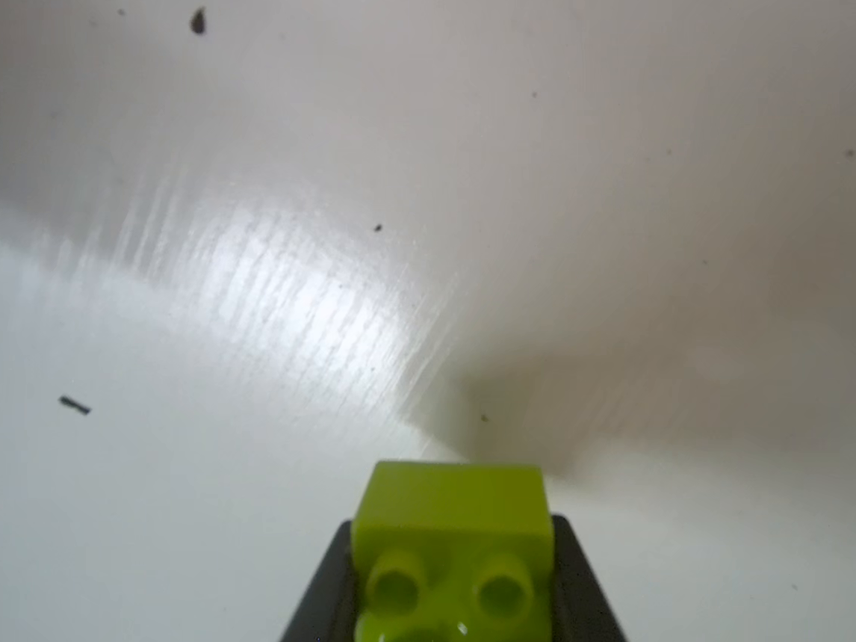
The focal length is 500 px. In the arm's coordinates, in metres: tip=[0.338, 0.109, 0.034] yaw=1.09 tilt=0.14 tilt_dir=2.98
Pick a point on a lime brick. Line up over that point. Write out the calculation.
Lime brick: at (450, 525)
Going straight down, the gripper lands at: (442, 557)
Offset right in the image ≈ 0.001 m
Offset up in the image ≈ 0.019 m
Image right, in the arm's axes = (cos(yaw), sin(yaw)) = (cos(1.09), sin(1.09)) = (0.462, 0.887)
Image up, in the arm's axes = (-sin(yaw), cos(yaw)) = (-0.887, 0.462)
Move = offset right × image right + offset up × image up = 0.001 × (0.462, 0.887) + 0.019 × (-0.887, 0.462) = (-0.016, 0.010) m
Goal = tip + move = (0.338, 0.109) + (-0.016, 0.010) = (0.322, 0.119) m
Length of the move = √((-0.016)² + 0.010²) = 0.019 m
Lined up already (within 0.02 m)? 0.019 < 0.02, so yes
